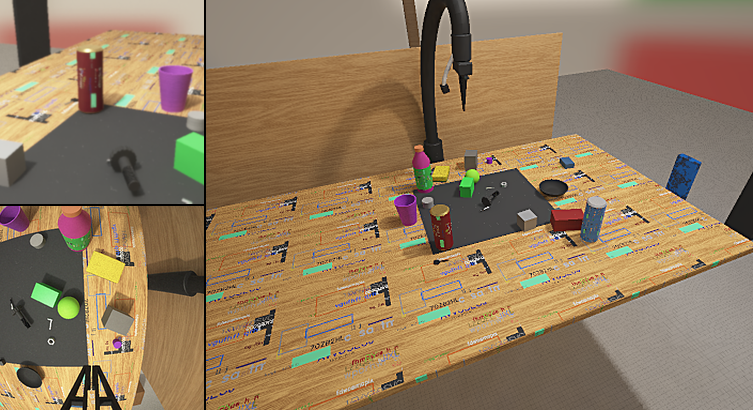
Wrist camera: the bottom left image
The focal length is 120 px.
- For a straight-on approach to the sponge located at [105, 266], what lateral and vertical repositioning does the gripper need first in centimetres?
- To aim the arm at the sponge located at [105, 266], jog it 3.4 centimetres right and 9.5 centimetres up.
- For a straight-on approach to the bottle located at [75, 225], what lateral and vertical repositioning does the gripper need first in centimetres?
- To aim the arm at the bottle located at [75, 225], jog it 2.8 centimetres left and 15.4 centimetres up.
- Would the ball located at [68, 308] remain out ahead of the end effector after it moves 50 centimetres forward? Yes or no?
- no
